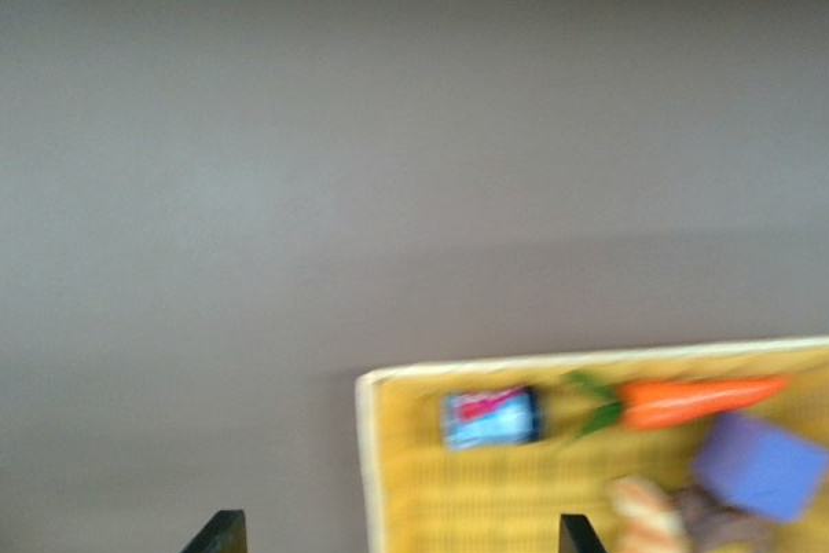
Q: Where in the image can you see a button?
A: I can't spot any button.
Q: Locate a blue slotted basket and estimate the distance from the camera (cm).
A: I can't find the blue slotted basket in this picture.
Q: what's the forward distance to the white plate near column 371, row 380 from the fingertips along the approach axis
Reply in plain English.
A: I don't see any white plate in this image.
